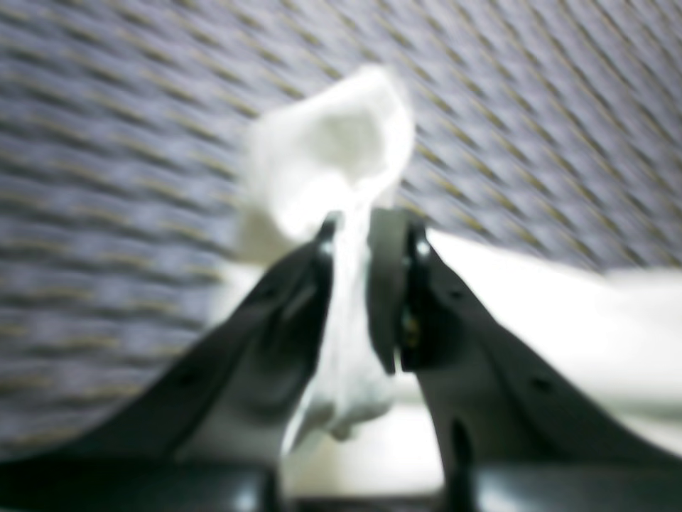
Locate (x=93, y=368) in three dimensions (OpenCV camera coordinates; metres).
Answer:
(-0.116, 0.053, 0.187)

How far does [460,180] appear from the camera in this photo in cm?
24.1

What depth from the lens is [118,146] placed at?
215mm

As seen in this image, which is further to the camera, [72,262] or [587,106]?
[587,106]

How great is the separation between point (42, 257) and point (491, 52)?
0.986ft

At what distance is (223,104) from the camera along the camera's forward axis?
229mm

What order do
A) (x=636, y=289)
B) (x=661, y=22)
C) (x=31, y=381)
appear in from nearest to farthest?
(x=31, y=381) → (x=636, y=289) → (x=661, y=22)

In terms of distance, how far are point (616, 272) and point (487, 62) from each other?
0.168m

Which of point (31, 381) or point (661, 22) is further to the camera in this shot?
point (661, 22)

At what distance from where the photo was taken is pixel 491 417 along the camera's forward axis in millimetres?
62

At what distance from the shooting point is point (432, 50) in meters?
0.261

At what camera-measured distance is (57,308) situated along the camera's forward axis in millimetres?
191

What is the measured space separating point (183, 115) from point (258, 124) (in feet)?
0.135

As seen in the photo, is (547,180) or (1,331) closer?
(1,331)

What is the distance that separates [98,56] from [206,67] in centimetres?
5.8

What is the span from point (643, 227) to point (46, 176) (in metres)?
0.365

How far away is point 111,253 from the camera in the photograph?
201 mm

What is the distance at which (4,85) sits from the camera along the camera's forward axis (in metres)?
0.212

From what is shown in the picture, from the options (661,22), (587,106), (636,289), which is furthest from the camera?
(661,22)

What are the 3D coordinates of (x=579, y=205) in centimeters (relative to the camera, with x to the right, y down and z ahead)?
(16.1, -3.4, 25.1)

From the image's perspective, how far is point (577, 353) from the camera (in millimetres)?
212

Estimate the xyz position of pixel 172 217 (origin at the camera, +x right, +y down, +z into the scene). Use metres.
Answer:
(-0.089, -0.020, 0.210)

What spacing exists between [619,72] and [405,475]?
1.066 ft
